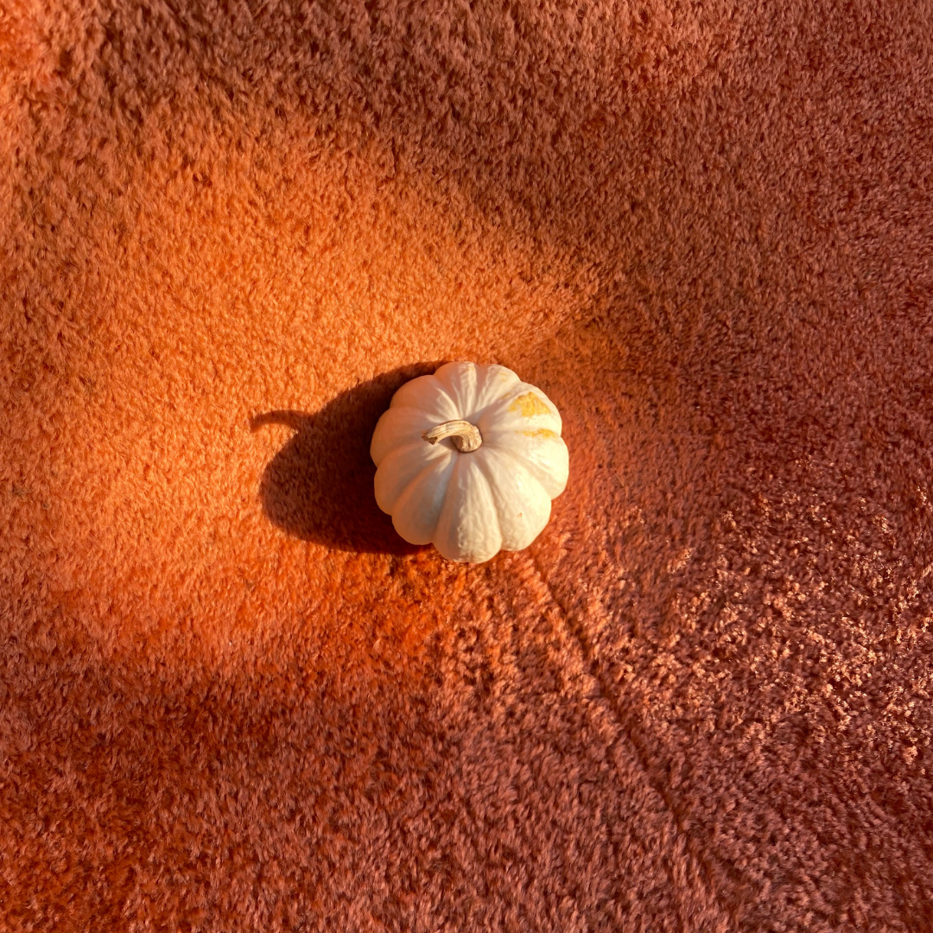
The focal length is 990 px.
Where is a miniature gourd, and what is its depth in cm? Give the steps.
Pixel: (468, 461)
Opposite edges: (444, 556), (497, 364)
Apparent size = √((497 − 444)² + (556 − 364)²) = 199 px
Physical size ≈ 7.9 cm
Distance from the camera = focal length × physical size / apparent size = 990 × 7.9 / 199 = 39.3 cm
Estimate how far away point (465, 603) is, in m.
0.41
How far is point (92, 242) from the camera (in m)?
0.35
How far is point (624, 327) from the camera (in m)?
0.42
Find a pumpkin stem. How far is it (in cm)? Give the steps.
Pixel: (457, 434)
Opposite edges: (422, 432), (481, 438)
Apparent size = √((481 − 422)² + (438 − 432)²) = 59 px
Physical size ≈ 2.3 cm
Distance from the camera = focal length × physical size / apparent size = 990 × 2.3 / 59 = 38.6 cm
